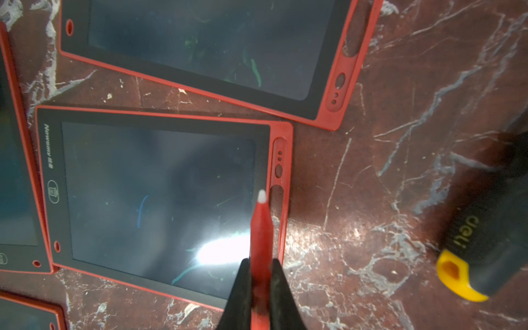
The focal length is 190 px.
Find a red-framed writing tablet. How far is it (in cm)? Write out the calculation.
Pixel: (159, 200)
Edges: (153, 292), (165, 114)
Size in the image = √((165 - 153)² + (292 - 114)²) = 178 px
Actual size ≈ 14.4 cm
Distance = focal length · actual size / size in the image = 190 · 14.4 / 178 = 15.4 cm
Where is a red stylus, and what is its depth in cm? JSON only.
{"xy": [261, 229], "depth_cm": 7.2}
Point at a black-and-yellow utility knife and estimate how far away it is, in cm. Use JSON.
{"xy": [472, 256], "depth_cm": 9.4}
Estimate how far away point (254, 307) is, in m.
0.08
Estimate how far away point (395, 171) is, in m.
0.12
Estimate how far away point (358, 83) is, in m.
0.11
